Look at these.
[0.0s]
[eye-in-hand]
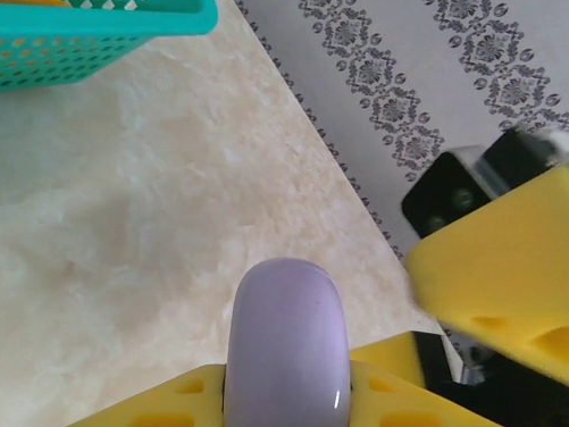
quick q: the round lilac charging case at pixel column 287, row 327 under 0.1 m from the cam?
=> yes
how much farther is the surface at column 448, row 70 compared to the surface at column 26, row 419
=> about 0.353 m
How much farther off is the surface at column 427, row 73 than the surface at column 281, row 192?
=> about 0.122 m
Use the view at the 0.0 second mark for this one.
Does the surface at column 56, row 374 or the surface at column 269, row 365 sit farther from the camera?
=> the surface at column 56, row 374
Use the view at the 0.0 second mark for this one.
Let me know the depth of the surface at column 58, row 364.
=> about 0.224 m
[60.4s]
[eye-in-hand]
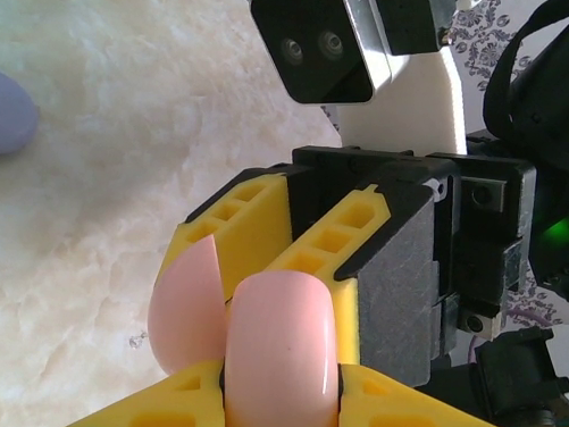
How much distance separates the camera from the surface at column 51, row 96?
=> about 0.291 m
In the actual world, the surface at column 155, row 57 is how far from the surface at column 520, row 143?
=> about 0.310 m
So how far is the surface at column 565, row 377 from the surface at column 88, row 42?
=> about 0.477 m
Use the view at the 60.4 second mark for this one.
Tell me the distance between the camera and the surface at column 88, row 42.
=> about 0.336 m
